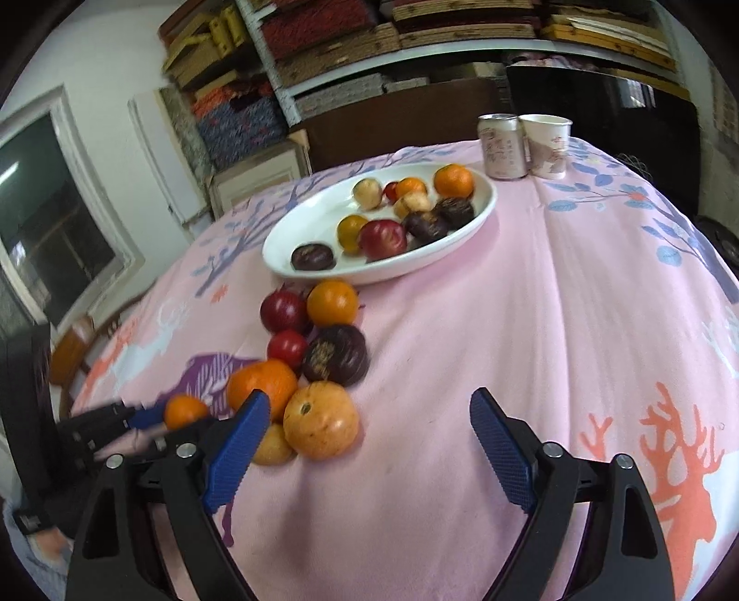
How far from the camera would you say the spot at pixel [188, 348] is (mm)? 265
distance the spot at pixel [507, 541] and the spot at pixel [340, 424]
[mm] 99
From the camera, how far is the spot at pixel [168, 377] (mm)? 240
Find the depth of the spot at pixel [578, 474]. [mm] 54
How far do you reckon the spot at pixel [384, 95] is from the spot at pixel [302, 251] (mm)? 1022
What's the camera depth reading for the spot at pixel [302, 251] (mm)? 259
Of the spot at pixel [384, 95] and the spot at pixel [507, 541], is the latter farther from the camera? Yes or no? no
